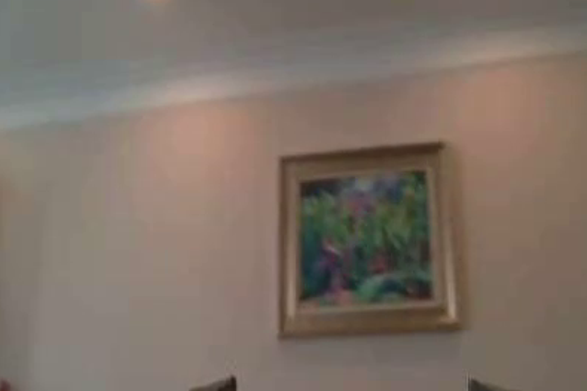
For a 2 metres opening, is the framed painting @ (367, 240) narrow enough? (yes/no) yes
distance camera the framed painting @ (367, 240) roughly 222.0 centimetres
